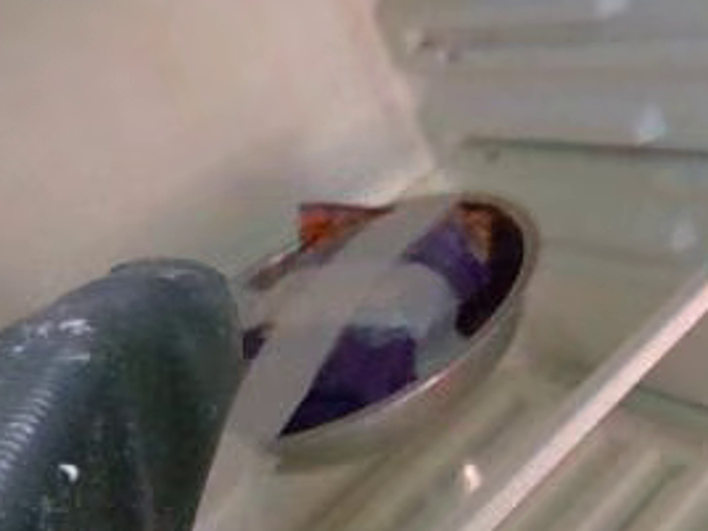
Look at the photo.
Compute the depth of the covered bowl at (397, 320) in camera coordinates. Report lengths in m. The covered bowl at (397, 320) sits about 0.393 m away.
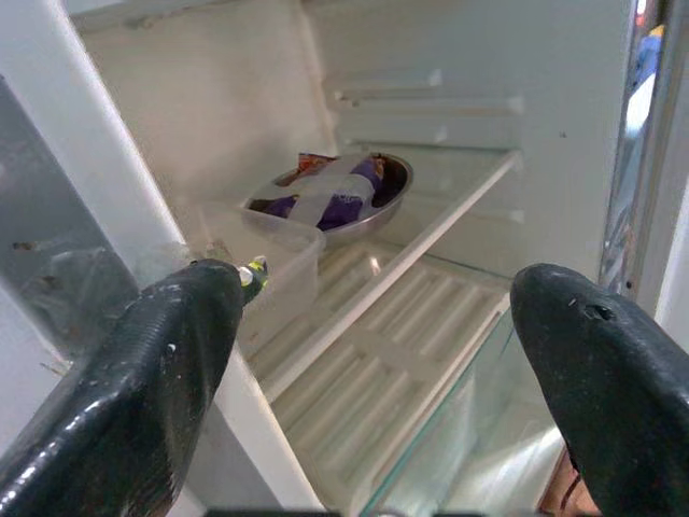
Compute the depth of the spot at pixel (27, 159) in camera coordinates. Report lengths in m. The spot at pixel (27, 159) sits about 0.081 m away.
